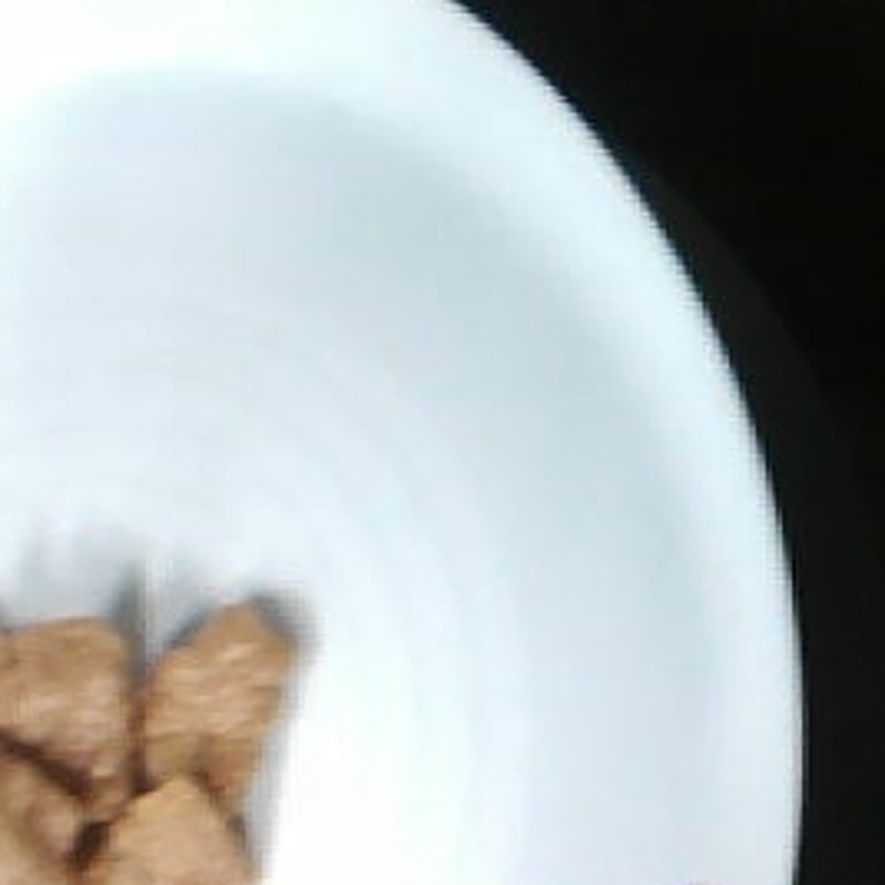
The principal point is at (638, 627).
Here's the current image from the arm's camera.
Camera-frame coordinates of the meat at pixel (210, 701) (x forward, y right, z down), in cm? (18.9, -4.9, 0.8)
